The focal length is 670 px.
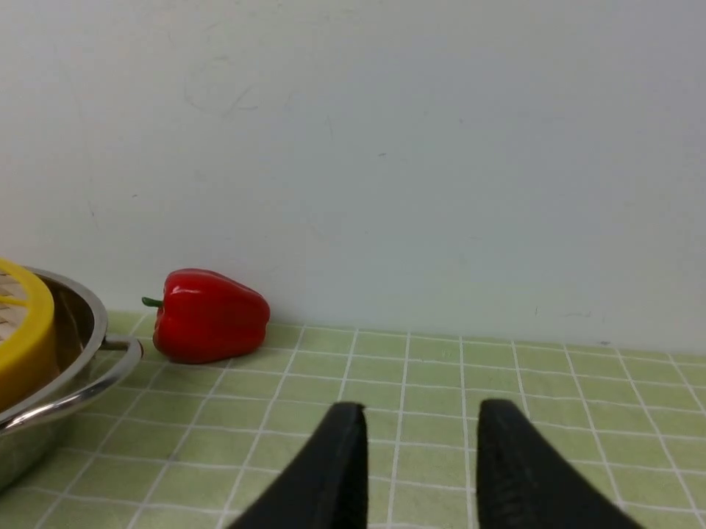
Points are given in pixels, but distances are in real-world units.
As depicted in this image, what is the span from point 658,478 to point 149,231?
1.516 feet

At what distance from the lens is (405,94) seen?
1.789ft

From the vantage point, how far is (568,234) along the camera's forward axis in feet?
1.872

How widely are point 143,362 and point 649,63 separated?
1.540 feet

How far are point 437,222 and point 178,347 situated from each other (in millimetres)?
239

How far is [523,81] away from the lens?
1.732 ft

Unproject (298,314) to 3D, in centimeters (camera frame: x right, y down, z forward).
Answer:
(-5.1, 4.8, 63.3)

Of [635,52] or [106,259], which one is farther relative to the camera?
[106,259]

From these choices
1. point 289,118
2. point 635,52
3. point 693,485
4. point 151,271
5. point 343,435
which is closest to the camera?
point 343,435

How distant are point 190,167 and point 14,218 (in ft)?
0.567

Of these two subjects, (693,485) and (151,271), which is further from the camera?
(151,271)

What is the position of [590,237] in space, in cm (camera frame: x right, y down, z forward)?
(20.7, -2.4, 56.9)

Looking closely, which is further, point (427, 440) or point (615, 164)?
point (615, 164)

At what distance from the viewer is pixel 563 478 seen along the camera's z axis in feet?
0.280

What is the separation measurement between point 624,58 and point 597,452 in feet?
0.989

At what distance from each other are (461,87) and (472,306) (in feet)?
0.647

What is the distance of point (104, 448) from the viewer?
45.3 centimetres

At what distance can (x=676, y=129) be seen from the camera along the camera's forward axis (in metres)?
0.526

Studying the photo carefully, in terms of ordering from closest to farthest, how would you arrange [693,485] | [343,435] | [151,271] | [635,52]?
[343,435] → [693,485] → [635,52] → [151,271]

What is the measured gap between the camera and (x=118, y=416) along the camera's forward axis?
0.487 meters

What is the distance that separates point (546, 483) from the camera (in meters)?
0.084

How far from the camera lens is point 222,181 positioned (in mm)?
592

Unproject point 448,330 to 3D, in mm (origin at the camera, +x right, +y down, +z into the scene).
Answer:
(90, 63, 620)
